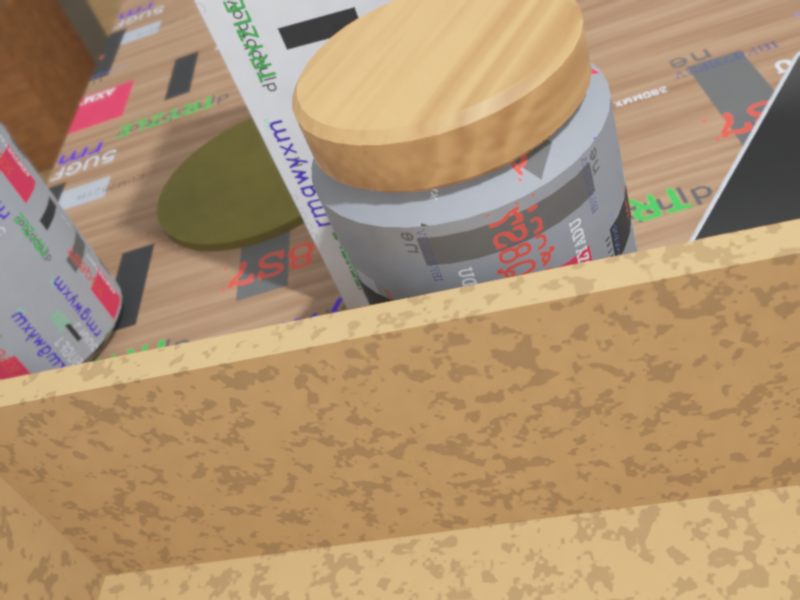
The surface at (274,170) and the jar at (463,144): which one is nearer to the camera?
The jar at (463,144).
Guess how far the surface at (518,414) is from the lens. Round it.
About 18 cm.
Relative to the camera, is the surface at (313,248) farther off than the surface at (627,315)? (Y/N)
Y.
